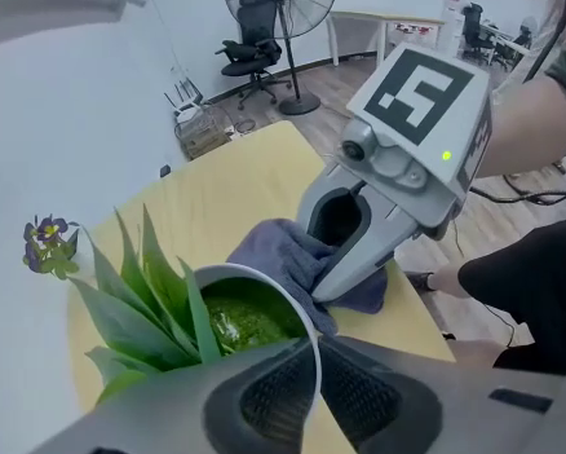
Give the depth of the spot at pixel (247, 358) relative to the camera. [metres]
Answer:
0.077
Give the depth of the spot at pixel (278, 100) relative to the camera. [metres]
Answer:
2.027
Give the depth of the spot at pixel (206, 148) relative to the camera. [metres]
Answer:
1.621
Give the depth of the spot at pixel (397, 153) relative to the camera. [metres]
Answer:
0.109
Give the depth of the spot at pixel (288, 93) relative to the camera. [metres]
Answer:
2.049
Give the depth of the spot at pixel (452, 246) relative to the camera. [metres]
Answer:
0.864
